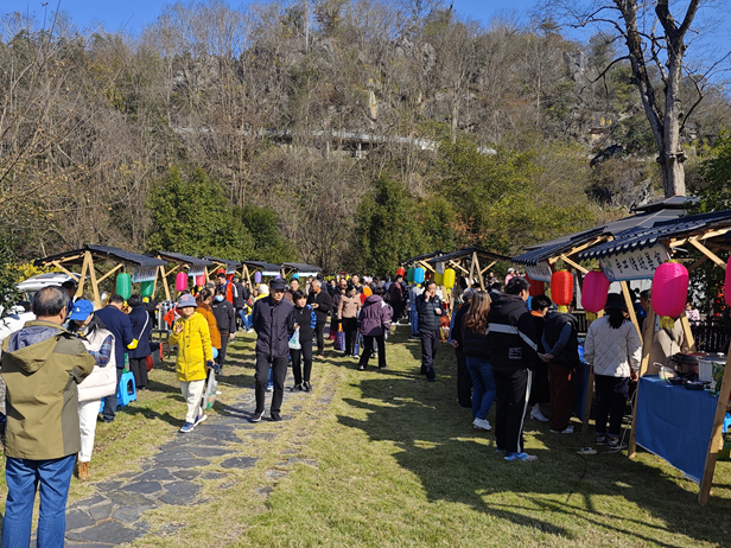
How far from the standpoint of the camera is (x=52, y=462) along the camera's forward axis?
3.24 metres

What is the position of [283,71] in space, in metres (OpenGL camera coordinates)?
(-5.96, 14.56, -42.61)

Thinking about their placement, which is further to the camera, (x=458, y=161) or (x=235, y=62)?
(x=235, y=62)

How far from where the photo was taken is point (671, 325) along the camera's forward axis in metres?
6.91

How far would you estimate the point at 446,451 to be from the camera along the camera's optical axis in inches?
254

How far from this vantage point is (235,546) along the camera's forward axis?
3.97 meters

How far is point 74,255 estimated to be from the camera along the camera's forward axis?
10828 millimetres

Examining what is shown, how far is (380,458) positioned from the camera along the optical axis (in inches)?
244

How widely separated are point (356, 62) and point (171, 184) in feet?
83.8

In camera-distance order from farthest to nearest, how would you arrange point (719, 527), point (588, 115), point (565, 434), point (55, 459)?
1. point (588, 115)
2. point (565, 434)
3. point (719, 527)
4. point (55, 459)

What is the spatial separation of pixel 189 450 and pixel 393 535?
9.31 ft

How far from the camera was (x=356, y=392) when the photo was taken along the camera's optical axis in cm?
961

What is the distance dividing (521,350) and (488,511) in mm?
1743

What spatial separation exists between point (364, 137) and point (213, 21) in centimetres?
1400

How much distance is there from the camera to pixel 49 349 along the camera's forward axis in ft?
10.5

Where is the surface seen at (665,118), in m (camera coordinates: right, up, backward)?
(7.43, 3.89, -15.36)

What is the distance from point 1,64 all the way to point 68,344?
489 inches

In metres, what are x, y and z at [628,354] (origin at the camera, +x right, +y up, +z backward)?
(2.81, -0.86, -6.62)

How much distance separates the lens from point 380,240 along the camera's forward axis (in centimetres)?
2959

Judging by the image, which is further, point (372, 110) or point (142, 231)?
point (372, 110)

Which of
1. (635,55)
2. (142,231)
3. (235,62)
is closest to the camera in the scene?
(635,55)

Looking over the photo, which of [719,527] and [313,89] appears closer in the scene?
[719,527]

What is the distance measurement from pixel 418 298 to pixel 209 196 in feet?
51.9
